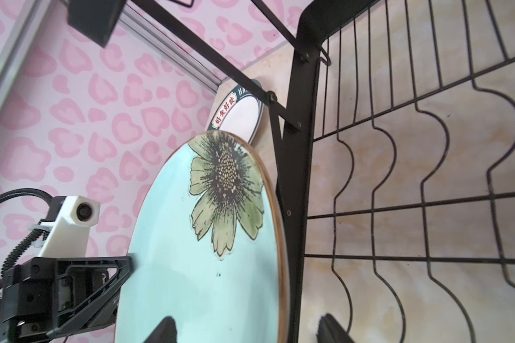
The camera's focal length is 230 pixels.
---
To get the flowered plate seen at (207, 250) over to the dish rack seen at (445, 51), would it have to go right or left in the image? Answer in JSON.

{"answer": "right"}

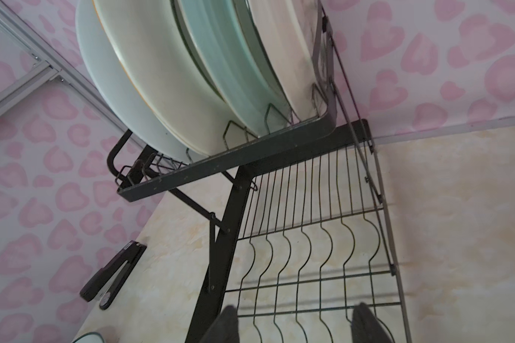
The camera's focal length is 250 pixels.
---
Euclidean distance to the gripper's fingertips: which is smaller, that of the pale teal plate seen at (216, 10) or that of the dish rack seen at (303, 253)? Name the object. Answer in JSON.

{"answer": "pale teal plate"}

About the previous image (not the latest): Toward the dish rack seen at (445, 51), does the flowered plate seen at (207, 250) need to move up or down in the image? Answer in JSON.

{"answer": "up"}

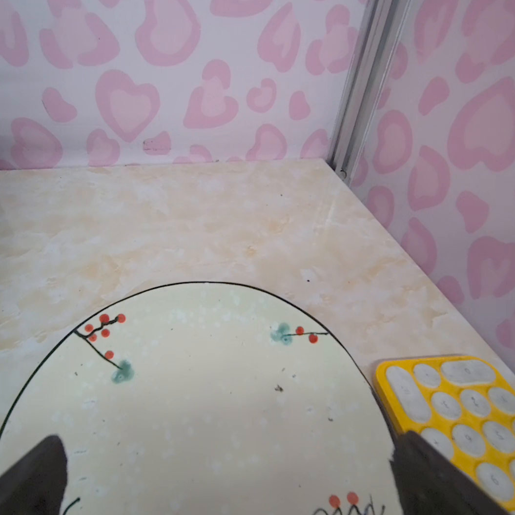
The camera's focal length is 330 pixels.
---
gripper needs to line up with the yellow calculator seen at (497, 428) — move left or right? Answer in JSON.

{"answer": "right"}

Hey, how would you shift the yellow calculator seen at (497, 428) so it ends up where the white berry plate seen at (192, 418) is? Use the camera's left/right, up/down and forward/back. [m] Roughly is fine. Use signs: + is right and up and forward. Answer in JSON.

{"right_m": -0.18, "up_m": 0.00, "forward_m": 0.01}

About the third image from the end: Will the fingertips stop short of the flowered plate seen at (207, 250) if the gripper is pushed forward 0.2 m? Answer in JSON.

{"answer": false}

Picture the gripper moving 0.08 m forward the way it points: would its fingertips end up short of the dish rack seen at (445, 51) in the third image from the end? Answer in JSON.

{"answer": true}

